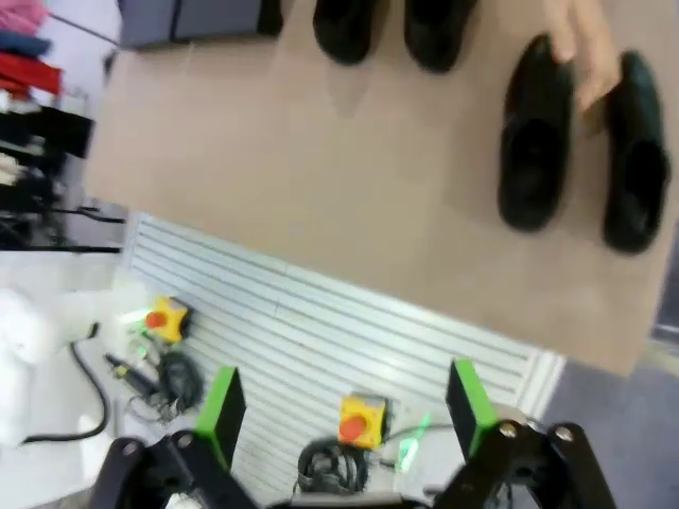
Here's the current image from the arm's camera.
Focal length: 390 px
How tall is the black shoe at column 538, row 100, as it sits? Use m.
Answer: around 0.094 meters
